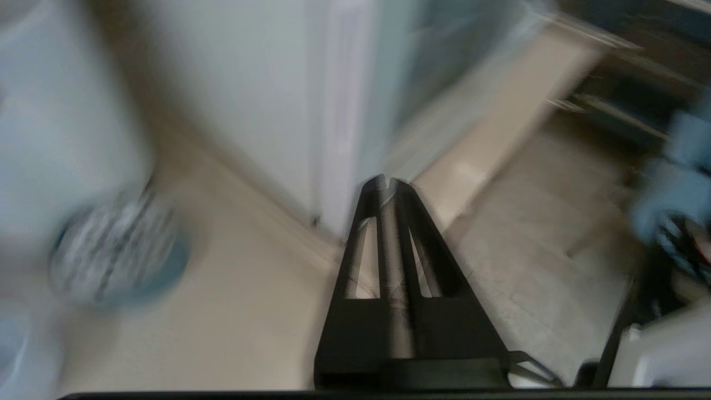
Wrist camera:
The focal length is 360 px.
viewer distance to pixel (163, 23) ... 0.420 m
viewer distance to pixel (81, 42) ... 0.333 m
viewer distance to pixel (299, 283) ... 0.431 m
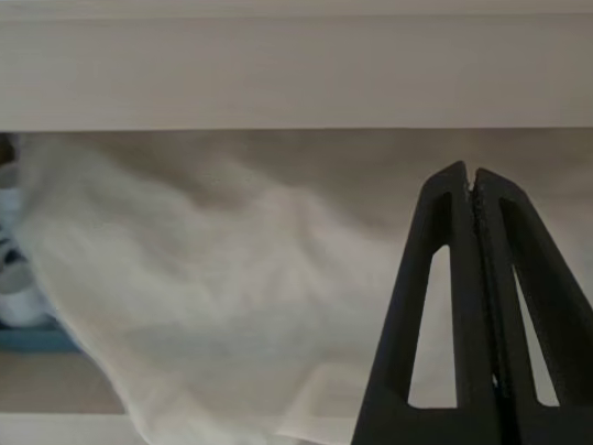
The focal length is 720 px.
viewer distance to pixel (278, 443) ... 0.780 m
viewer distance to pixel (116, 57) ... 0.479 m
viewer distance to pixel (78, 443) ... 0.864 m
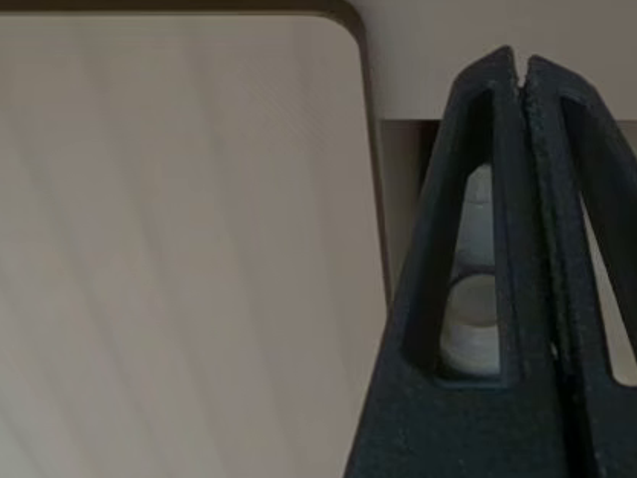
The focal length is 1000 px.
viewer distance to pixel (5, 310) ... 0.562 m
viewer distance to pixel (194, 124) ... 0.437 m
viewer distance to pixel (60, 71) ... 0.425 m
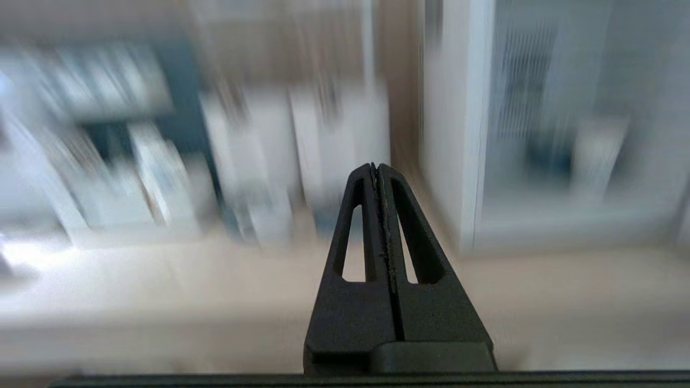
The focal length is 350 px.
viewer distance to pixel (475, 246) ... 0.546 m
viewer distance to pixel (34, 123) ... 0.694 m
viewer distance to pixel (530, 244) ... 0.543 m
